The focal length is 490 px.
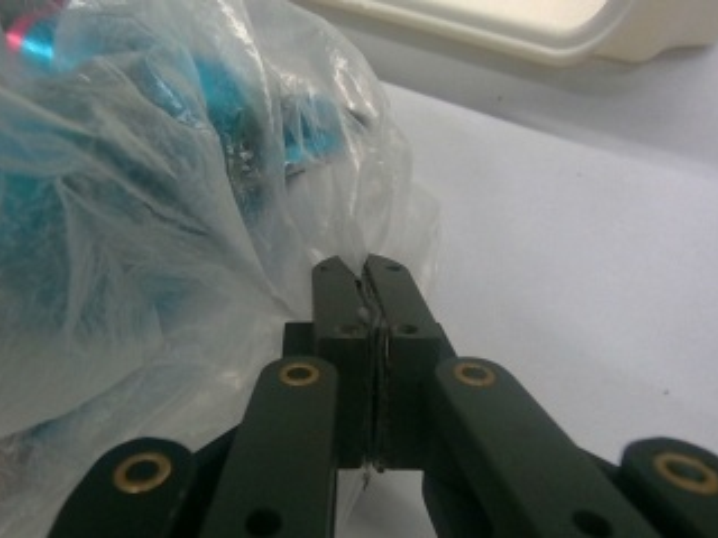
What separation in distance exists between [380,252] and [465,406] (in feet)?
0.20

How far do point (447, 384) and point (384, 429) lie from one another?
0.053 feet

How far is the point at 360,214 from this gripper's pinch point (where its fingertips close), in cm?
2.4

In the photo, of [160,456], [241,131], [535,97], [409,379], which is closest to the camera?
[160,456]

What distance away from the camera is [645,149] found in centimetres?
14.8

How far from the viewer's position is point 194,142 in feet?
0.45

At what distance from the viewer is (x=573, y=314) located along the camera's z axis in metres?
0.13

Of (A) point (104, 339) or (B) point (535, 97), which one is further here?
(B) point (535, 97)

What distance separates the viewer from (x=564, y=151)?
15.0 centimetres

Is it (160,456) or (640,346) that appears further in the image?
(640,346)

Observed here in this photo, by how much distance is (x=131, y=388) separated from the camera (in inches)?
4.30

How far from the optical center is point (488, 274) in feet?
0.43

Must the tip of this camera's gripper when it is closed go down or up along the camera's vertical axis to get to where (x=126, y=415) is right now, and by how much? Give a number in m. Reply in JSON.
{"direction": "down", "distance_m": 0.027}

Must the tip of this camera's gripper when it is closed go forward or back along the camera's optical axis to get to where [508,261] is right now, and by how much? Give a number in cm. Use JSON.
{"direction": "forward", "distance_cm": 2.1}

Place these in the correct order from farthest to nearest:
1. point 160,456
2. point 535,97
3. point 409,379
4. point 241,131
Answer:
1. point 535,97
2. point 241,131
3. point 409,379
4. point 160,456

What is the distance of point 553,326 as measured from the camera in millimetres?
125

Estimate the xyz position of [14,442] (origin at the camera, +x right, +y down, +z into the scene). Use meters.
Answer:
(-0.076, 0.038, 0.100)

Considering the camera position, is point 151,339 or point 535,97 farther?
point 535,97

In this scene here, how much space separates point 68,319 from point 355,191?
0.08m

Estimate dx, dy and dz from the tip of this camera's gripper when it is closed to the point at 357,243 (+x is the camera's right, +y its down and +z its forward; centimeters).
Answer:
(0.1, -1.3, 0.6)

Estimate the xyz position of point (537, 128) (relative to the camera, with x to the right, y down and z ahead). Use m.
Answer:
(0.054, -0.043, 0.155)

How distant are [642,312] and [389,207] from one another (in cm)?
6.7

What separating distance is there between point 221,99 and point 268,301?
2.56 inches

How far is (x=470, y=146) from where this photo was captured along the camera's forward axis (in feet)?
0.50

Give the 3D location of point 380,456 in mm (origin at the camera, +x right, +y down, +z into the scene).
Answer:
(3, 31, 80)

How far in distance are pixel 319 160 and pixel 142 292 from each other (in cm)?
5.8

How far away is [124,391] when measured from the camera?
4.28 inches
